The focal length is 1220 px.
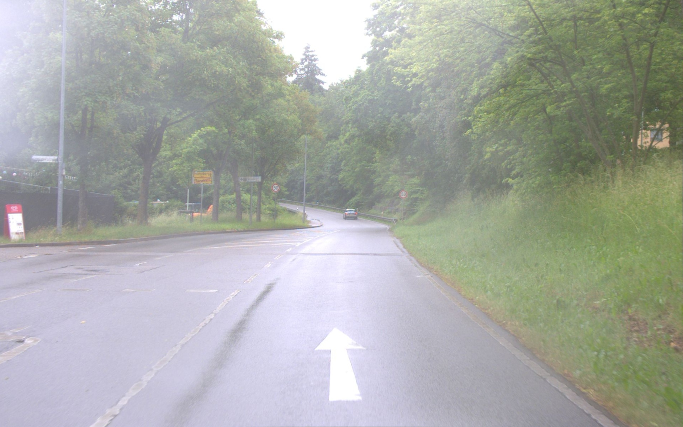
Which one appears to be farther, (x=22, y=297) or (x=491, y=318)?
(x=22, y=297)

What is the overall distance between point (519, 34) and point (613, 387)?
19514mm

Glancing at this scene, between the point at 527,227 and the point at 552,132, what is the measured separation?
449 centimetres

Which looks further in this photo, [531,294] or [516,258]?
[516,258]

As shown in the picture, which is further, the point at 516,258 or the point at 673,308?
the point at 516,258

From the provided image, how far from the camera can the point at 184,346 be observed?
12.1 metres

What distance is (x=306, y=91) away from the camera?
74156 millimetres

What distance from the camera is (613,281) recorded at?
18.9 meters

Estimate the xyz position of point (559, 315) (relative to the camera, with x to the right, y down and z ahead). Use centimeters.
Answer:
(268, 129, 1488)

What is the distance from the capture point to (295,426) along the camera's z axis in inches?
315

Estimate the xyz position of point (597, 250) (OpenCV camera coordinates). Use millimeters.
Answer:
(4988, 790, 23546)

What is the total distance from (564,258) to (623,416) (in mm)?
16084

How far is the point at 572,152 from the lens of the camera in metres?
35.5

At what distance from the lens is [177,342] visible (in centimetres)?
1255

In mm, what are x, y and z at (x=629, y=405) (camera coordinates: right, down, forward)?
(2084, 1399, 8745)

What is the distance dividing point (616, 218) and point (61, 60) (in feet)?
70.2

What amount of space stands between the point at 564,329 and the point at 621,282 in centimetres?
557

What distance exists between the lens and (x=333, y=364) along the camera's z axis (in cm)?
1101

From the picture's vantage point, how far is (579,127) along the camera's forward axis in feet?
114

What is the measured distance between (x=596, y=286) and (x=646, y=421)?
11.3 m

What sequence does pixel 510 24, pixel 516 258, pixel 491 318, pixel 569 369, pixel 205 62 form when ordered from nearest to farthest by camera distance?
1. pixel 569 369
2. pixel 491 318
3. pixel 516 258
4. pixel 510 24
5. pixel 205 62

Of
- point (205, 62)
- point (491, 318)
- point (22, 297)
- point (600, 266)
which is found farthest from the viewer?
point (205, 62)

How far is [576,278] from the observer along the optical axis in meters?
21.0
